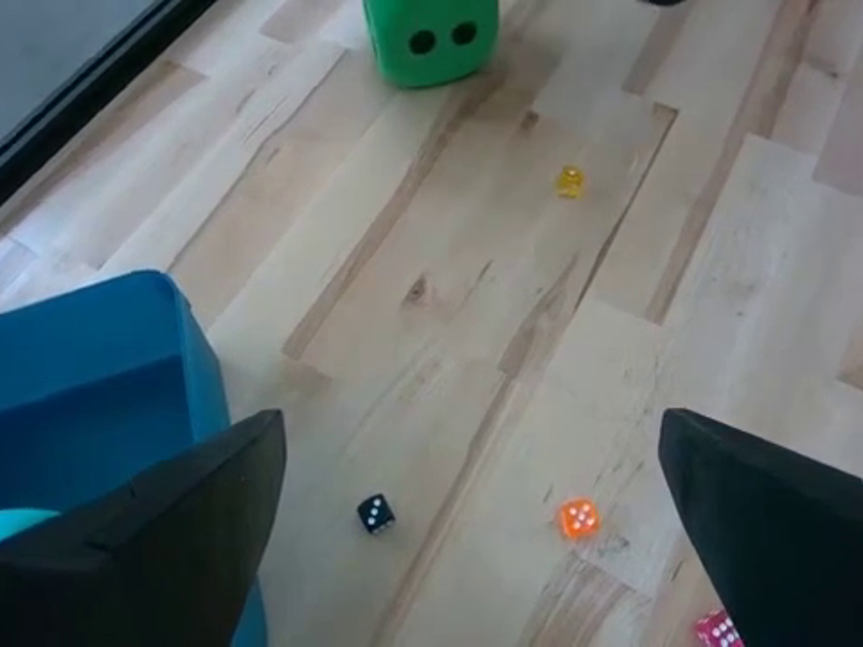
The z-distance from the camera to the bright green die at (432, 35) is thirty-seven centimetres.
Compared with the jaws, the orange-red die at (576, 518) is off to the right.
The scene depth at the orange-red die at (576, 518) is twenty-seven centimetres.
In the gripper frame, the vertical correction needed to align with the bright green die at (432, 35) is ten centimetres up.
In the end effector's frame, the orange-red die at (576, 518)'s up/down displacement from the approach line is twelve centimetres down.
